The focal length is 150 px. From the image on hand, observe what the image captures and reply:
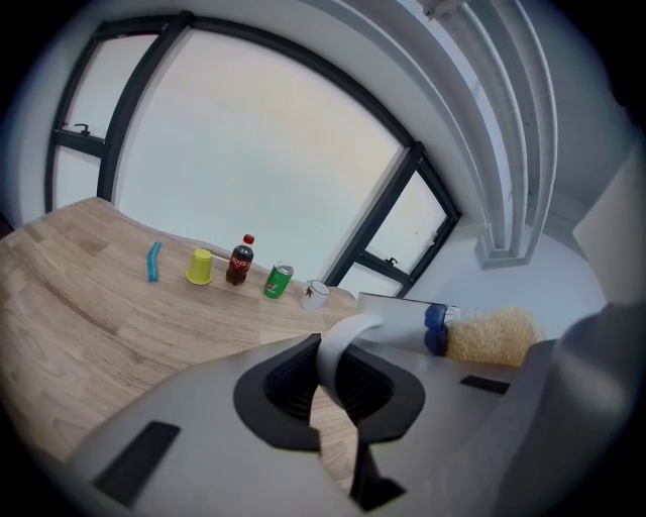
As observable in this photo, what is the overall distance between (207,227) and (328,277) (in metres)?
0.847

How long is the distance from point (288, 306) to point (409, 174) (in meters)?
1.051

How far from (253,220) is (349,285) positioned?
2.807 feet

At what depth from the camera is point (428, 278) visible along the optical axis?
1.326 meters

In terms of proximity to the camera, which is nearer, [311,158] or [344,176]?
[311,158]

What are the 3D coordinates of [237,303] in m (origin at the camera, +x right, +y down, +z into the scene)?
(-0.229, 0.116, 0.381)

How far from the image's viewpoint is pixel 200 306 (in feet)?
0.994

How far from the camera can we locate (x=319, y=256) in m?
1.062

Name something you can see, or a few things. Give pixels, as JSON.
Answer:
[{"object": "scrubber", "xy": [492, 336]}]

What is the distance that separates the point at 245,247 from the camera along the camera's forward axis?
40.4 cm

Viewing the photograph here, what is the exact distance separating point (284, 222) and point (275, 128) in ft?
1.663

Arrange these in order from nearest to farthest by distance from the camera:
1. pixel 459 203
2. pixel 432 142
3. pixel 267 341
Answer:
pixel 267 341 → pixel 432 142 → pixel 459 203

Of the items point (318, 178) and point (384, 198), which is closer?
point (318, 178)

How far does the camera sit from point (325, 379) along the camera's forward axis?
0.087 meters

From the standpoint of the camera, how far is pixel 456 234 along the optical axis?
1191 mm

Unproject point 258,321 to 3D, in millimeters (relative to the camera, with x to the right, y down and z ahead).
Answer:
(-165, 160, 372)

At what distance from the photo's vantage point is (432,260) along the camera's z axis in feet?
4.393

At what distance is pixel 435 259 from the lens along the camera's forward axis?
1.317 m
